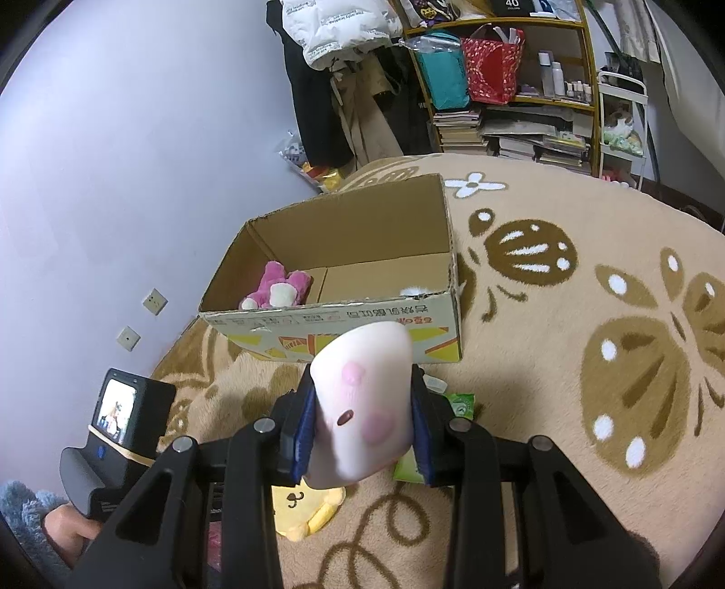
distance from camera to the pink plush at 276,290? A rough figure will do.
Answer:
32 cm.
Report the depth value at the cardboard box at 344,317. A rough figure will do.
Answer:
20 cm.
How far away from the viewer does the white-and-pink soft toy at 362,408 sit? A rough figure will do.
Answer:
9 cm.
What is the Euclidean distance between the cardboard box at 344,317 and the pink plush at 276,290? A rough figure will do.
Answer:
15 cm.
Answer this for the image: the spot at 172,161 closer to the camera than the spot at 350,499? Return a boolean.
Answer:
False
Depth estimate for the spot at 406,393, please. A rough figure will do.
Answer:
10 cm.
